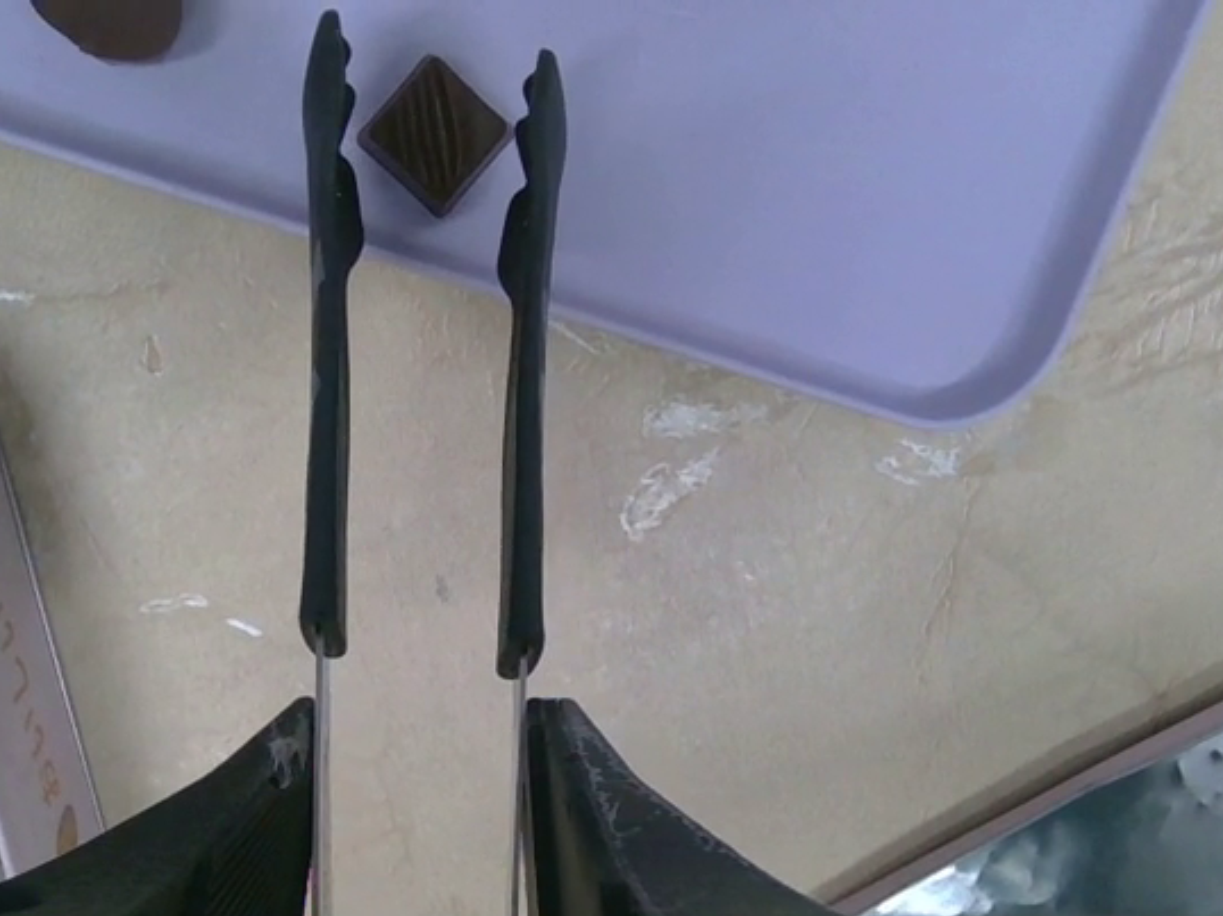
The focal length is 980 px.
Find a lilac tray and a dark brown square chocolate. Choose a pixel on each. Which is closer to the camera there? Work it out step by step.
Lilac tray: at (851, 160), depth ~ 24.4 cm
Dark brown square chocolate: at (435, 130), depth ~ 21.8 cm
Compare the depths: 21.8 < 24.4
Closer to the camera: dark brown square chocolate
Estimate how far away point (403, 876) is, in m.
0.289
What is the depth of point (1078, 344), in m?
0.269
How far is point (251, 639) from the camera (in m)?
0.262
